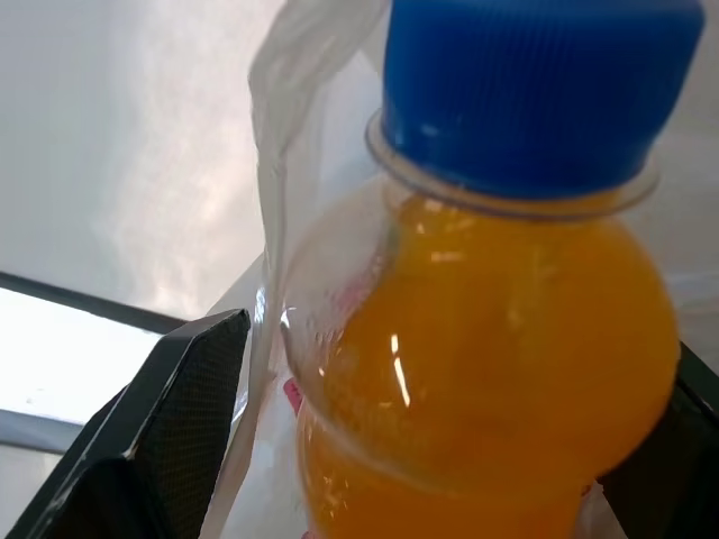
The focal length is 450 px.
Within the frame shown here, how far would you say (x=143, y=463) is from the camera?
0.059 m

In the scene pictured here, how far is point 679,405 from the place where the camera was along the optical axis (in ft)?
0.213

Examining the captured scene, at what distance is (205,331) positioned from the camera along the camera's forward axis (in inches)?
3.11

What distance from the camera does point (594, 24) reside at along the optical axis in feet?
0.304

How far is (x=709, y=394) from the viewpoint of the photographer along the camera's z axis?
6.3 cm

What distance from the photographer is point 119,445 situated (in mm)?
58

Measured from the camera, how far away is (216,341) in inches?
3.22

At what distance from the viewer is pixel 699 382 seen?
0.216 ft

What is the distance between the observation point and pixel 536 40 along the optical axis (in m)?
0.095
